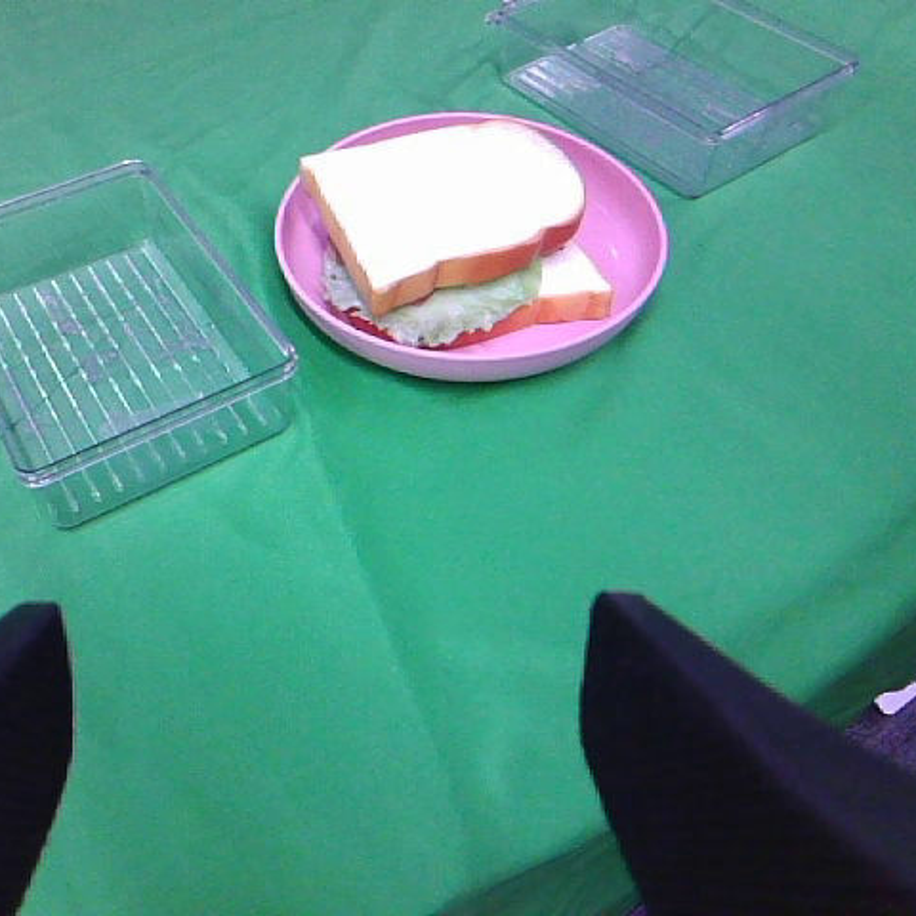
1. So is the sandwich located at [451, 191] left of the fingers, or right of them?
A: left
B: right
B
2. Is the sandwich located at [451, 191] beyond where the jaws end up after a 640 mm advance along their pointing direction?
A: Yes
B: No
B
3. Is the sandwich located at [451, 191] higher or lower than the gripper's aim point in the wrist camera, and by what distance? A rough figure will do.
up by 6 mm
